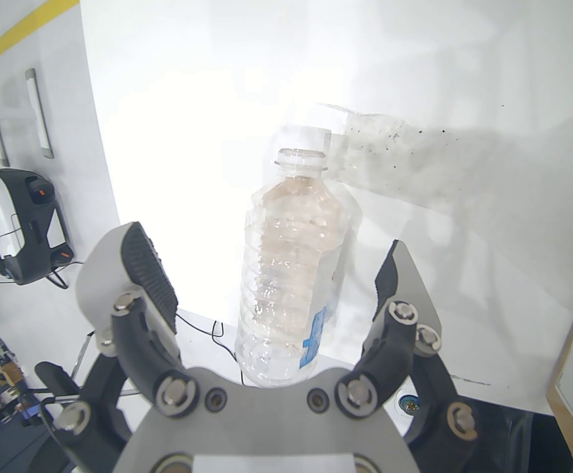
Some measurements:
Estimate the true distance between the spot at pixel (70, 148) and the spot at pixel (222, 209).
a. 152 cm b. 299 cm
a

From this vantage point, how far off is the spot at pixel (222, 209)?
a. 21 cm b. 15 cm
a

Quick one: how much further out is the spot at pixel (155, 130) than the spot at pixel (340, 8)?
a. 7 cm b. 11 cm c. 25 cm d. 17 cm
a

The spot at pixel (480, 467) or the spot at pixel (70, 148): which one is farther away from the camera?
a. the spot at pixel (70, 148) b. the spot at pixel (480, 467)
a

